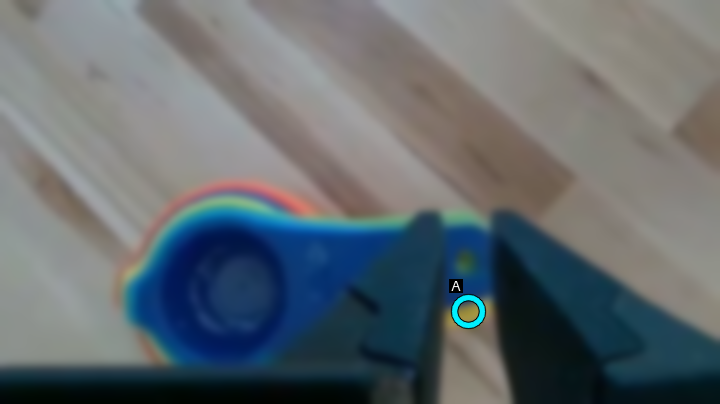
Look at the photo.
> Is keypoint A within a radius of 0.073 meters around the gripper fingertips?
No.
